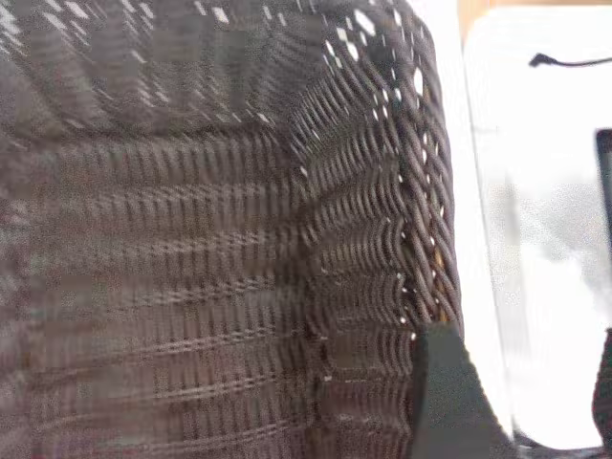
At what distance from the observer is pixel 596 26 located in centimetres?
34.1

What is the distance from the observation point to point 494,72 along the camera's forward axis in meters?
0.330

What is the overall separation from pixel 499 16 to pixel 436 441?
1.023 feet

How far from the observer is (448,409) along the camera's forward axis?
89 millimetres

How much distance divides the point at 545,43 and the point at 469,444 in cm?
31.4

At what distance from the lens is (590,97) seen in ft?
1.098

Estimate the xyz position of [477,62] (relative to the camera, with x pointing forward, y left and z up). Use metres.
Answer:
(0.329, -0.092, 0.097)

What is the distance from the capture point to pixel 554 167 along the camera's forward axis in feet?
1.073

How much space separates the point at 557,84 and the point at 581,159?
45mm

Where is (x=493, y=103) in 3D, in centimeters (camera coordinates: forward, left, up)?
(32.7, -10.1, 7.4)

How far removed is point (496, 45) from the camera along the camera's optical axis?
33.3cm

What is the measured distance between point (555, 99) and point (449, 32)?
7.0 cm

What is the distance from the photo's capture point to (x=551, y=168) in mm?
327

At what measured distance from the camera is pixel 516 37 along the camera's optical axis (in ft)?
1.100

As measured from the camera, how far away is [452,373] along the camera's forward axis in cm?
10.1

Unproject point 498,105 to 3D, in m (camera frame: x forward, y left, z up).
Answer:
(0.327, -0.103, 0.073)
